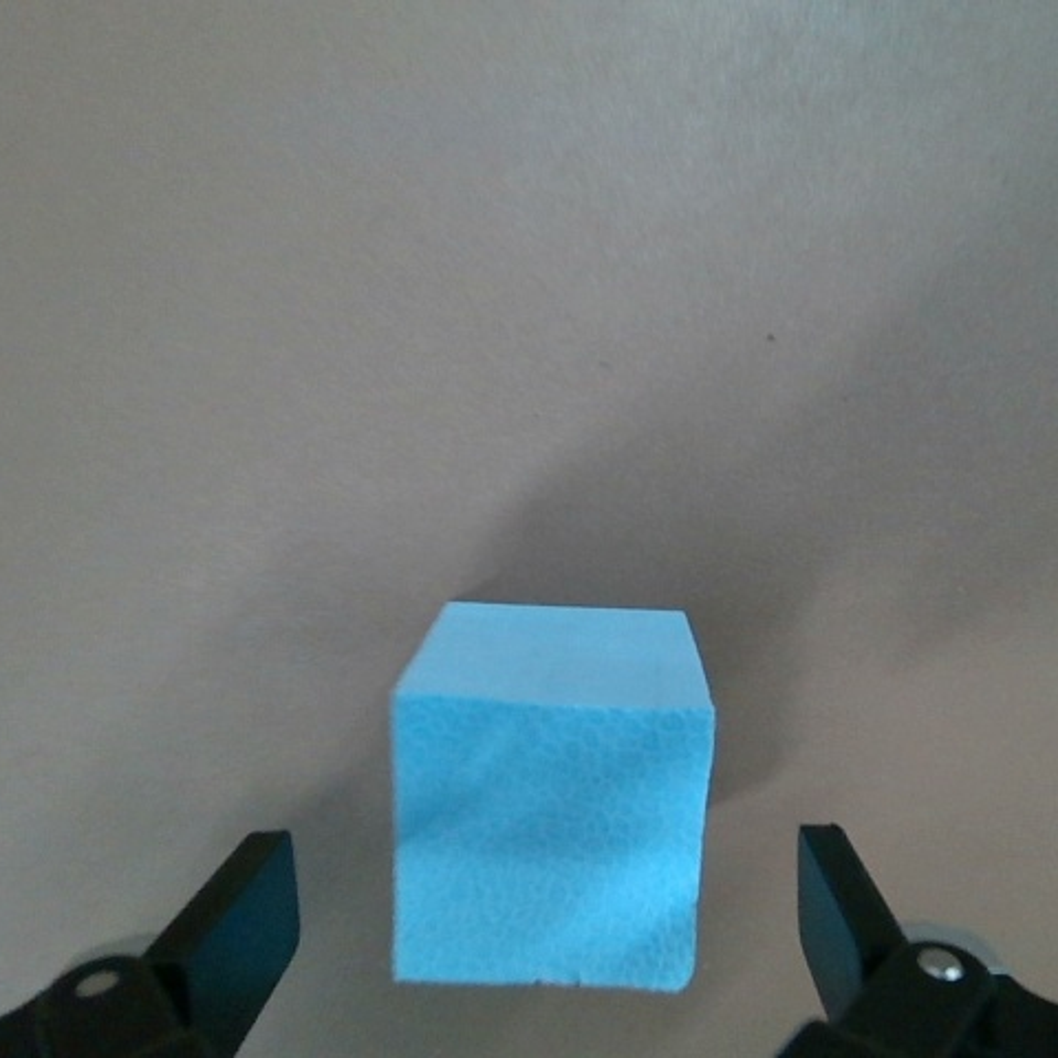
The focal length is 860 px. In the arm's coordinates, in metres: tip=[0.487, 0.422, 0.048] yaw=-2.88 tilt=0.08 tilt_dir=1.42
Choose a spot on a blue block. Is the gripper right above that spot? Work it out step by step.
Blue block: pixel (554, 805)
Where the gripper would land: (548, 842)
Gap right in the picture ≈ 0.003 m
Gap up in the picture ≈ 0.020 m
Picture right, in the arm's axes = (cos(yaw), sin(yaw)) = (cos(-2.88), sin(-2.88)) = (-0.966, -0.259)
Picture up, in the arm's axes = (-sin(yaw), cos(yaw)) = (0.259, -0.966)
Move = gap right * picture right + gap up * picture up = 0.003 * (-0.966, -0.259) + 0.020 * (0.259, -0.966) = (0.002, -0.020) m
New position = tip + move = (0.487, 0.422) + (0.002, -0.020) = (0.489, 0.402) m
Length of the move = sqrt(0.002^2 + (-0.020)^2) = 0.02010 m
Lined up (within 0.02 m)? 0.02010 >= 0.02, so no
